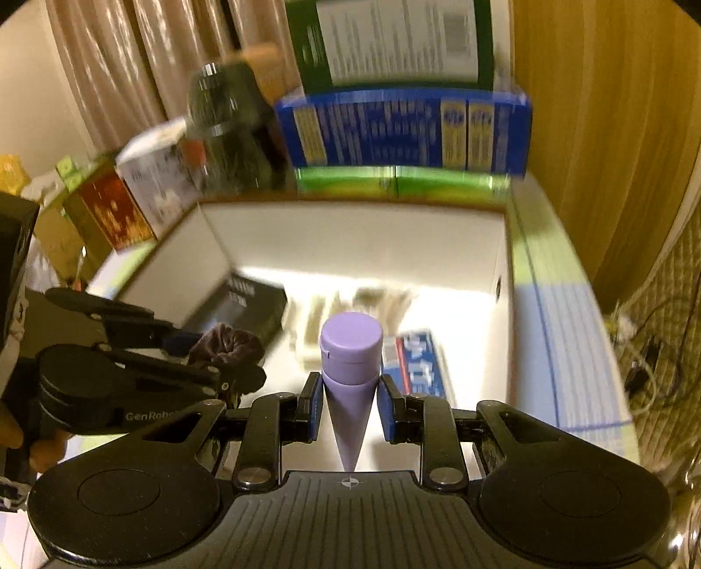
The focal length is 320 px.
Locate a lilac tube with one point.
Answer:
(349, 386)

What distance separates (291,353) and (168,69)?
1.497 m

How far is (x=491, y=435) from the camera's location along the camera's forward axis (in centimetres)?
7.1

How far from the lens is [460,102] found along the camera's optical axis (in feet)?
0.873

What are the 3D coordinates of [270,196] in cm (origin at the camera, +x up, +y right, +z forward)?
(11.2, -8.3, 32.5)

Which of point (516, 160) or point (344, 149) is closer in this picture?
point (516, 160)

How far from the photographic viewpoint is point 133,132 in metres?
1.303

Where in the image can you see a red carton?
(110, 211)

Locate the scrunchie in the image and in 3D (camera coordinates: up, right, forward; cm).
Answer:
(226,346), at (-3.0, -8.3, 21.1)

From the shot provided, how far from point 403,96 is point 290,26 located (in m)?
0.144

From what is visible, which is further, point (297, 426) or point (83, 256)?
point (83, 256)

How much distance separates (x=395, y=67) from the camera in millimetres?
263

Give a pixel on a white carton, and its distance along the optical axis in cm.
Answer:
(154,184), 42.1 cm

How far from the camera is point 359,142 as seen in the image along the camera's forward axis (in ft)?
1.107

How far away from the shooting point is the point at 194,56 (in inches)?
39.40

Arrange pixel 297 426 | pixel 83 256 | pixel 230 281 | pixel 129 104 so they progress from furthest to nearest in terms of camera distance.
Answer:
pixel 129 104 > pixel 83 256 > pixel 230 281 > pixel 297 426

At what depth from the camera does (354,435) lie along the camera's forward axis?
14.6cm

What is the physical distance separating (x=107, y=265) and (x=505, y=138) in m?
0.695

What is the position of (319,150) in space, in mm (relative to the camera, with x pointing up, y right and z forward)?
(182, -36, 361)

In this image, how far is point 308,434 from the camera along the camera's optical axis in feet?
0.307

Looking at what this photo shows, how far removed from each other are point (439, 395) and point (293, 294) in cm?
21.2
